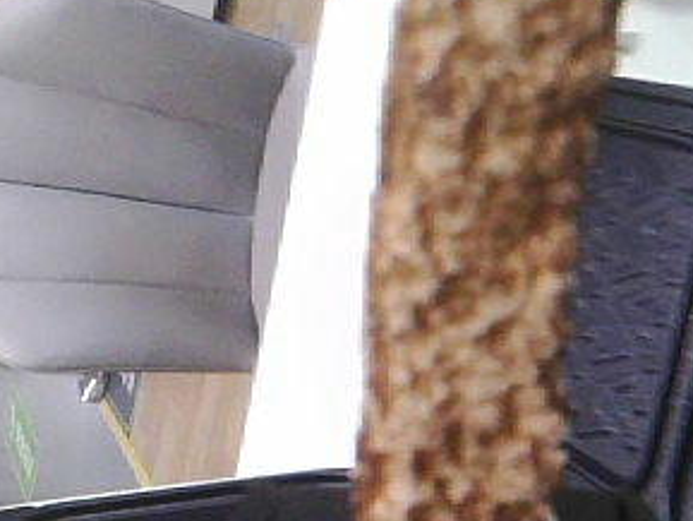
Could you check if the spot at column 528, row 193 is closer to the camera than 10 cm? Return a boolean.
True
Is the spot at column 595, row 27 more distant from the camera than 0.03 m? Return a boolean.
True
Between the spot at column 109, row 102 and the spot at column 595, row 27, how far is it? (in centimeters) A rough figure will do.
Best guess: 150 cm.
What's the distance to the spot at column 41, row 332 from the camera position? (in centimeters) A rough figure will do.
Roughly 145 cm from the viewpoint.
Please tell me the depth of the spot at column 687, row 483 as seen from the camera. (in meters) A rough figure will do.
About 0.32 m from the camera.
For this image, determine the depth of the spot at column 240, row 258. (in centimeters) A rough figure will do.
Somewhere near 161 cm.
